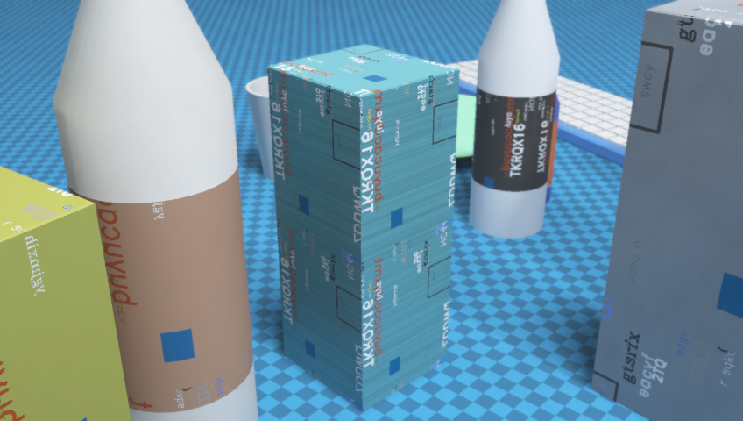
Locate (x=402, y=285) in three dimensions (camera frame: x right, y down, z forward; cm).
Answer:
(1.7, 4.0, 42.7)

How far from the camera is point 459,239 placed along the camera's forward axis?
62.4 centimetres

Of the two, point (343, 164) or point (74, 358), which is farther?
point (343, 164)

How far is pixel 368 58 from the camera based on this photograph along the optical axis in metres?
0.42

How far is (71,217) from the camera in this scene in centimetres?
27.7

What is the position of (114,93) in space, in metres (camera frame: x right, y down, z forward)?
(-0.102, -0.046, 0.316)

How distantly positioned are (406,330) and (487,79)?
8.90 inches

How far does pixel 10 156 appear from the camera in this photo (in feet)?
2.58

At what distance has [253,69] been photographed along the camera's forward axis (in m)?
1.07

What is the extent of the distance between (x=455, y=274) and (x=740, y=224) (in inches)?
9.56

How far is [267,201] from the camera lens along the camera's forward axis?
69.0cm

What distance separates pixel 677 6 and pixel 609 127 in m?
0.45

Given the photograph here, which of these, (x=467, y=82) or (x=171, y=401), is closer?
(x=171, y=401)

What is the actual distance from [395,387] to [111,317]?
7.74 inches

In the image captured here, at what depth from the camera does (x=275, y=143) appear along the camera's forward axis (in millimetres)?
423

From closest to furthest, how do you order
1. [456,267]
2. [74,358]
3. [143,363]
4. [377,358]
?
[74,358] < [143,363] < [377,358] < [456,267]

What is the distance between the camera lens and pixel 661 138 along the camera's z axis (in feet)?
1.24
